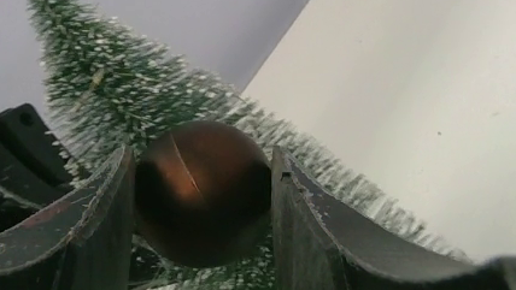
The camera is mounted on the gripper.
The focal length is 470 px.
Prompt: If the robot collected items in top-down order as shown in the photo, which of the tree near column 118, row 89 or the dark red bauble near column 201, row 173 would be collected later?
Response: The dark red bauble.

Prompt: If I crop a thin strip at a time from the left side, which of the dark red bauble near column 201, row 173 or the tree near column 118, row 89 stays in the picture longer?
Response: The dark red bauble.

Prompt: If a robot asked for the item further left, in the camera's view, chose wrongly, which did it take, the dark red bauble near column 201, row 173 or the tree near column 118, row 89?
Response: The dark red bauble.

